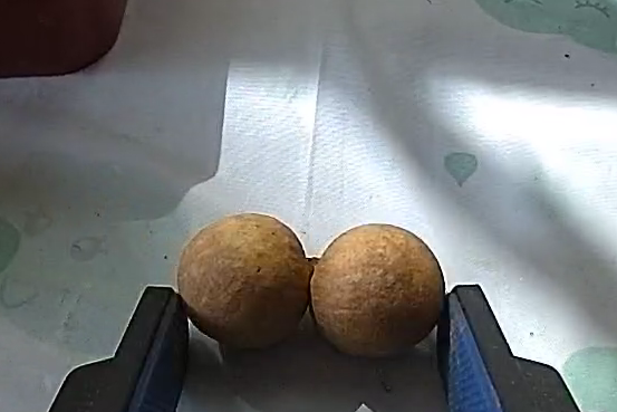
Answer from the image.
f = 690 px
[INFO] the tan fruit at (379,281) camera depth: 110 mm
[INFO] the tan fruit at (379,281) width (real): 22 mm
